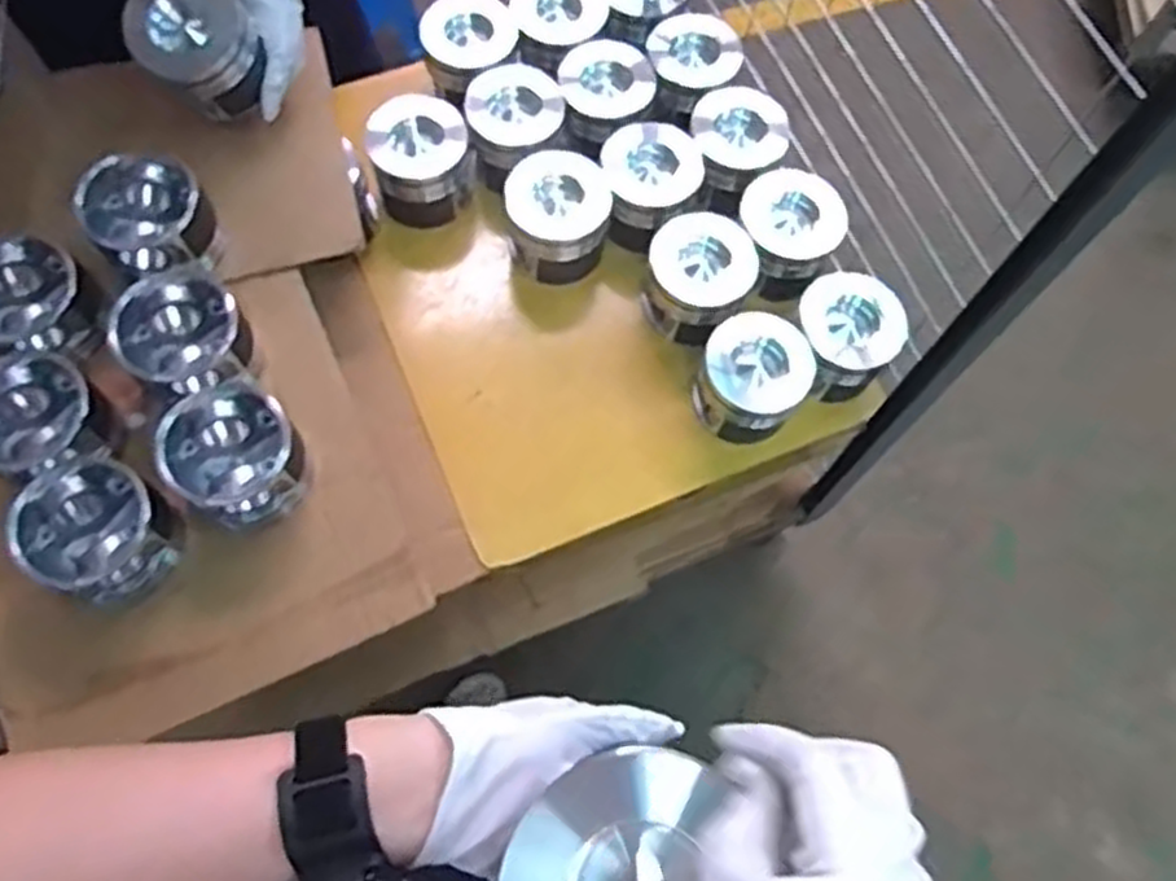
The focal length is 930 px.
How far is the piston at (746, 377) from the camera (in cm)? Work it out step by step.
Edge pixels: (753, 310), (753, 442)
True span ~ 14.3 cm
Apparent span = 442 - 310 = 132 px
Distance = focal length * true span / apparent span = 930 * 14.3 / 132 = 100.8 cm
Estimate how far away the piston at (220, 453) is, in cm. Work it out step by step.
Edge pixels: (153, 453), (304, 453)
True span ~ 13.9 cm
Apparent span = 304 - 153 = 151 px
Distance = focal length * true span / apparent span = 930 * 13.9 / 151 = 85.6 cm
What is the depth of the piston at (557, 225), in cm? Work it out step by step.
Edge pixels: (557, 149), (557, 284)
True span ~ 15.8 cm
Apparent span = 284 - 149 = 135 px
Distance = focal length * true span / apparent span = 930 * 15.8 / 135 = 108.8 cm
